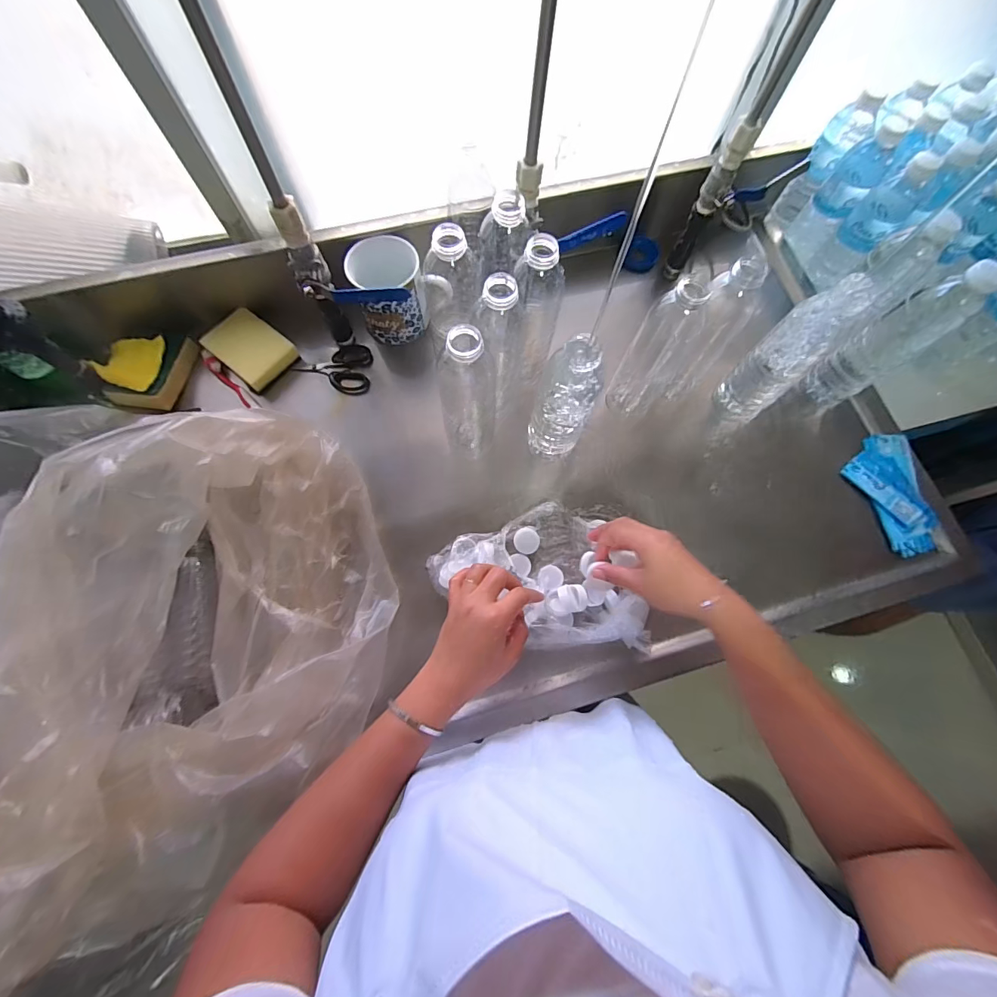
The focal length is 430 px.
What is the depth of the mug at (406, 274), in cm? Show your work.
Endpoints: (349, 249), (426, 328)
Actual size ≈ 14.5 cm
Size in the image = √((426 - 349)² + (328 - 249)²) = 110 px
Distance = focal length × actual size / size in the image = 430 × 14.5 / 110 = 56.7 cm
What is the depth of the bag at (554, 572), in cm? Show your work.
Endpoints: (439, 593), (641, 599)
Actual size ≈ 23.7 cm
Size in the image = √((641 - 439)² + (599 - 593)²) = 202 px
Distance = focal length × actual size / size in the image = 430 × 23.7 / 202 = 50.5 cm
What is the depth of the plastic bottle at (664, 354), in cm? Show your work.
Endpoints: (699, 278), (623, 414)
Actual size ≈ 18.4 cm
Size in the image = √((699 - 623)² + (414 - 278)²) = 156 px
Distance = focal length × actual size / size in the image = 430 × 18.4 / 156 = 50.7 cm
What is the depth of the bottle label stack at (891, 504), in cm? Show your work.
Endpoints: (867, 438), (912, 558)
Actual size ≈ 16.6 cm
Size in the image = √((912 - 867)² + (558 - 438)²) = 128 px
Distance = focal length × actual size / size in the image = 430 × 16.6 / 128 = 55.8 cm
